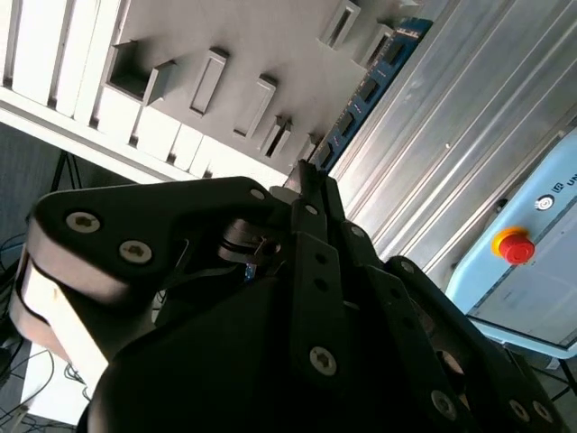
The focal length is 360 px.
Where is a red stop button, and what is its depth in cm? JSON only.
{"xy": [514, 245], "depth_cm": 34.0}
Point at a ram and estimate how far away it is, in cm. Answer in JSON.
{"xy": [374, 85], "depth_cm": 16.1}
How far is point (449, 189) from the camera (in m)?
0.375
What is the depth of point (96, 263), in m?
0.069
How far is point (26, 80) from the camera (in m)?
0.325
